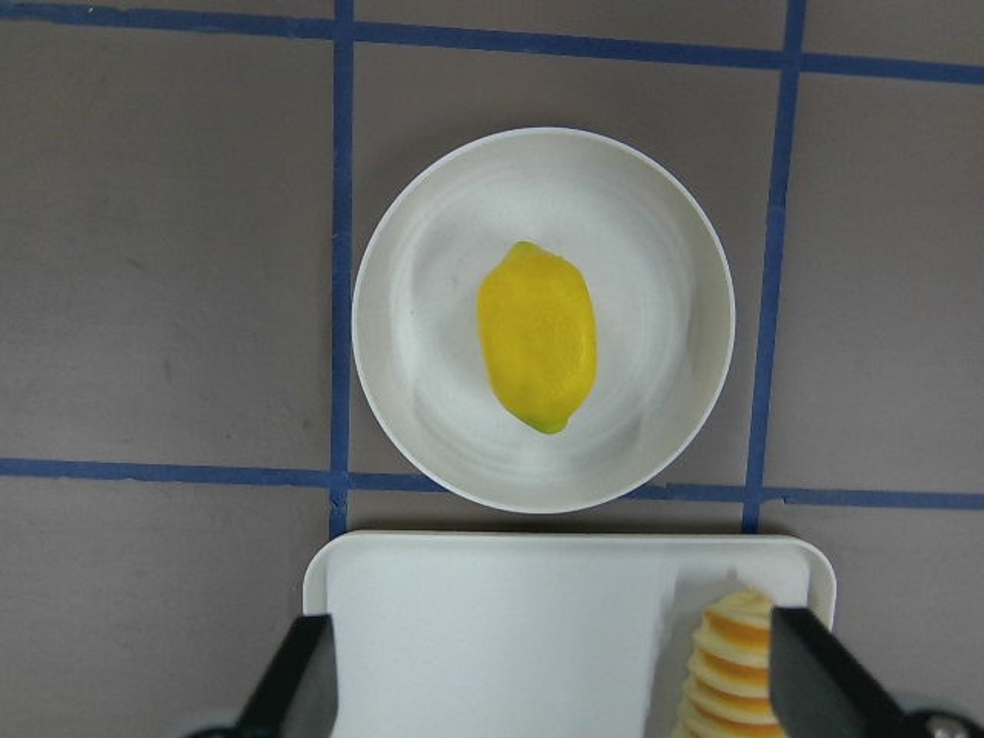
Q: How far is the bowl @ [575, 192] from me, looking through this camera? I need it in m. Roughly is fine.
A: around 0.38 meters
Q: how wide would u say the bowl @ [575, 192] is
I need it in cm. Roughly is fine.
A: around 20 centimeters
